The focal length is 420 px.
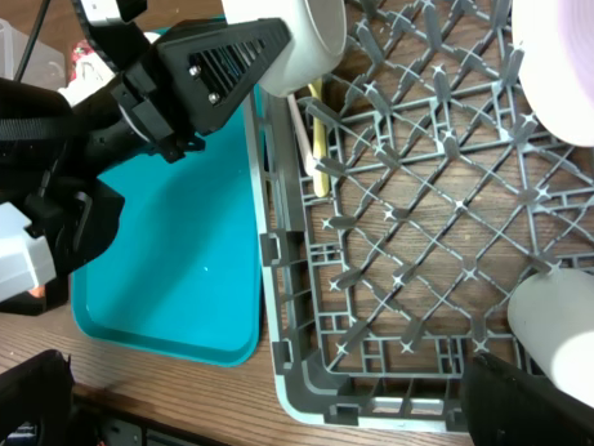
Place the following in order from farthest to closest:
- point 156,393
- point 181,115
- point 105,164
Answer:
point 156,393 → point 105,164 → point 181,115

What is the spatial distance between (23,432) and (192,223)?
0.446 meters

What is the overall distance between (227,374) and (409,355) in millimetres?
215

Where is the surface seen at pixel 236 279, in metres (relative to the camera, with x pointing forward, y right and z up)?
(0.491, -0.072, -0.066)

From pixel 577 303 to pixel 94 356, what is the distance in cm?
57.2

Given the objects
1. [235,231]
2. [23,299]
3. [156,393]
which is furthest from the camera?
[23,299]

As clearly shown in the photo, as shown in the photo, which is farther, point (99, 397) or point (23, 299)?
point (23, 299)

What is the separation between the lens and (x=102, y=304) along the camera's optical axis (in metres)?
0.573

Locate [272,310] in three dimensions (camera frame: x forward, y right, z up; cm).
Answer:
(36.4, -2.2, -7.6)

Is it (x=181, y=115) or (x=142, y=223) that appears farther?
(x=142, y=223)

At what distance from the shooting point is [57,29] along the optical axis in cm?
61.1

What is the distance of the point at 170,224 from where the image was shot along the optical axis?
0.527 meters

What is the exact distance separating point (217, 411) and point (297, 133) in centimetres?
34.2

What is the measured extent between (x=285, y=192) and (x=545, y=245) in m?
0.231

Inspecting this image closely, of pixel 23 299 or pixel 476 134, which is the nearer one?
pixel 476 134

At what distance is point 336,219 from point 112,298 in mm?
349

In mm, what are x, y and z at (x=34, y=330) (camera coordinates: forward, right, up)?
(628, -415, -170)

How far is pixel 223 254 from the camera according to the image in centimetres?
49.7

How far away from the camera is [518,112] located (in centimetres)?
37.4

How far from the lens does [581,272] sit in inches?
13.27

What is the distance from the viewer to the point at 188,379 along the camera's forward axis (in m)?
0.516

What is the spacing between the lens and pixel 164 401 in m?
0.530

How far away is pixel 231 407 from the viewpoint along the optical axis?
1.614 feet
